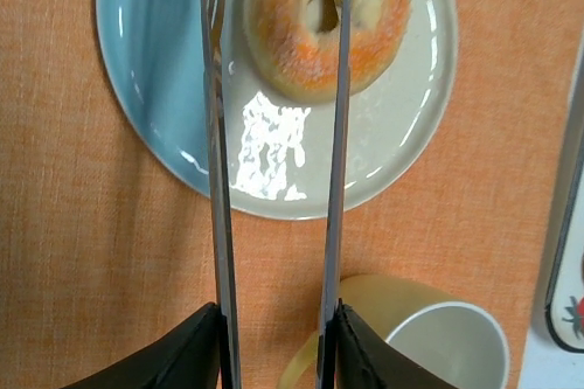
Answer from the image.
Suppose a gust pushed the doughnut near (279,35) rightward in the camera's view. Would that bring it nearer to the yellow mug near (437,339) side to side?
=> yes
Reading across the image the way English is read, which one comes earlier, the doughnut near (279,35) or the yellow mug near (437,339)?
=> the doughnut
